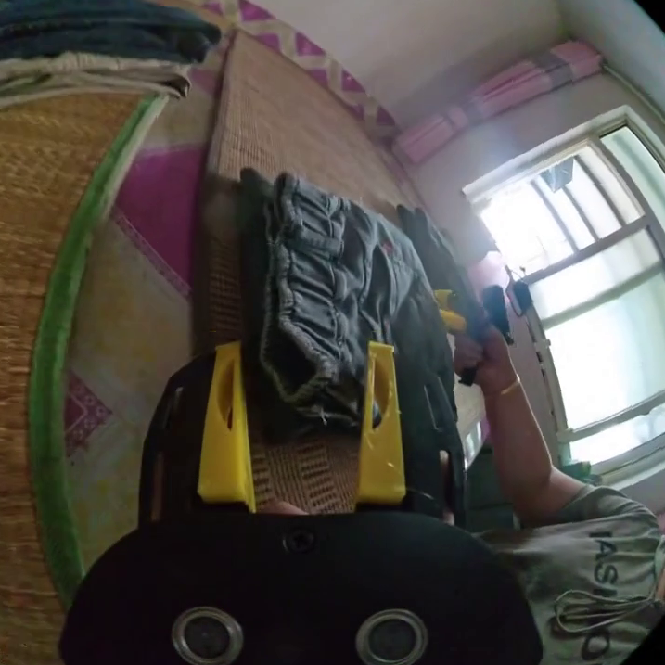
1. Which of these two is further from the camera: pixel x=199, y=324, pixel x=453, y=172?
Pixel x=453, y=172
2. Where along the depth axis is pixel x=132, y=301, counting from the camera?
149 mm
3. What's the depth of pixel x=209, y=340 in this frame?
180 mm
4. Depth comparison between pixel x=278, y=475 and pixel x=223, y=268: which is farther?
Pixel x=223, y=268
5. How far back from the lens is pixel x=510, y=178?
1294 mm
6. Pixel x=278, y=475 and pixel x=223, y=268: distance?
175 mm
